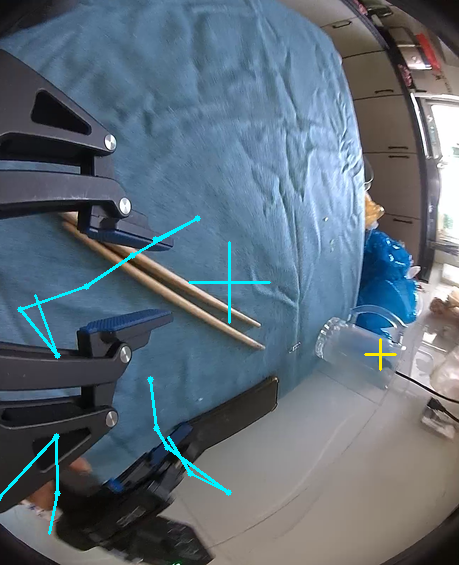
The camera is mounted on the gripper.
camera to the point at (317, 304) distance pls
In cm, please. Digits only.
29.9
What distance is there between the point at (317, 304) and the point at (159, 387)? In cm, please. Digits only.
24.1
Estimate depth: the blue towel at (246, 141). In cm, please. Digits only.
16.7
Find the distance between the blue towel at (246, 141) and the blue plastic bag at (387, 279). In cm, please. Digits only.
53.6
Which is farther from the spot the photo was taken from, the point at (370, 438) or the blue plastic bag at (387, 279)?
blue plastic bag at (387, 279)
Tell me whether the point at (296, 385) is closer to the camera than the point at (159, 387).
no
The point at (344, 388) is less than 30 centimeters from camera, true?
no
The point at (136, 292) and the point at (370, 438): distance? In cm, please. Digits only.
49.9
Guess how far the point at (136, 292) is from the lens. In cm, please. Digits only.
15.4
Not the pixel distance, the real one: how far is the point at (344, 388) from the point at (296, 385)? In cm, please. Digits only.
20.1
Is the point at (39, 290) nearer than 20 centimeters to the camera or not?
yes
